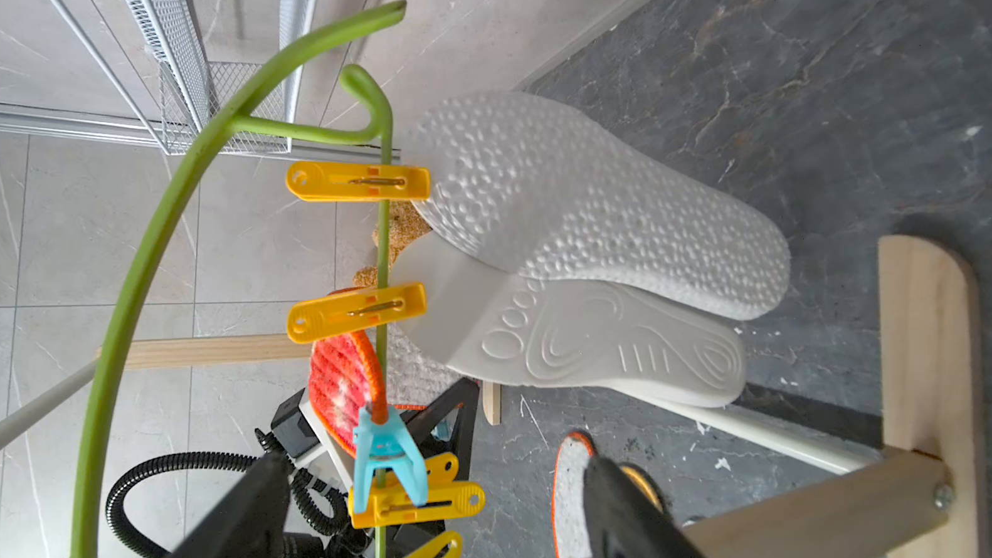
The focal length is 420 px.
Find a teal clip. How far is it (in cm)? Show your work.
Pixel: (382, 457)
Edge pixels: (355, 459), (424, 459)
Size in pixels = 424 - 355 = 69 px
Physical size ~ 2.7 cm
Depth = focal length * physical size / size in pixels = 420 * 2.7 / 69 = 16.4 cm
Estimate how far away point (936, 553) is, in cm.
19.9
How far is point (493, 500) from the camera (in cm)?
59.2
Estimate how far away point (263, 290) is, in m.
0.811
